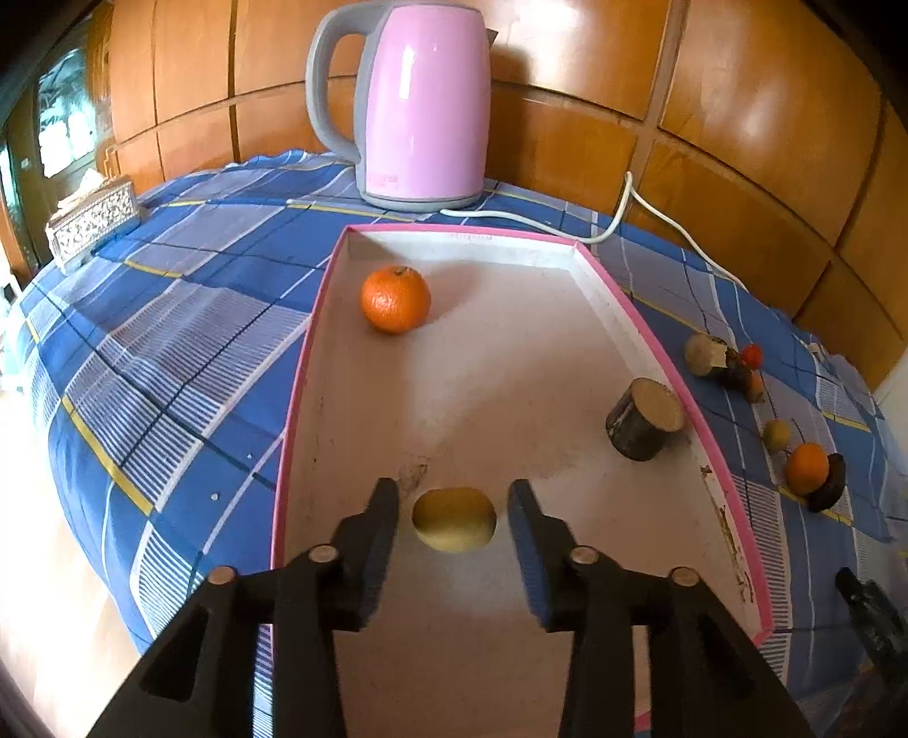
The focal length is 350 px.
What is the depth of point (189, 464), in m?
0.13
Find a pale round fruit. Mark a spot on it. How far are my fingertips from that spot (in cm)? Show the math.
Where the fingertips would meet: at (450, 486), depth ≈ 13.1 cm
Pale round fruit: at (455, 519), depth ≈ 10.7 cm
Forward = object depth - fingertip depth = 10.7 - 13.1 = -2.4 cm
Right of the fingertips ≈ 0.2 cm
Down from the fingertips ≈ 0.5 cm
Distance = sqrt(forward^2 + right^2 + down^2) = sqrt((-2.4)^2 + 0.2^2 + 0.5^2) = 2.5 cm
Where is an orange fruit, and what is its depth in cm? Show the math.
Pixel: (395, 298)
Edges: (362, 310), (428, 288)
Size in the image = sqrt((428 - 362)^2 + (310 - 288)^2) = 70 px
True size ≈ 3.7 cm
Depth = focal length * true size / size in the image = 350 * 3.7 / 70 = 18.5 cm
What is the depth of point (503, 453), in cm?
15.5
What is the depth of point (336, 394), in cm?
16.5
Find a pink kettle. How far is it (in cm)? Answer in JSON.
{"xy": [433, 152], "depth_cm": 27.9}
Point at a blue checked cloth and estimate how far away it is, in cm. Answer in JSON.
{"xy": [156, 362], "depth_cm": 16.6}
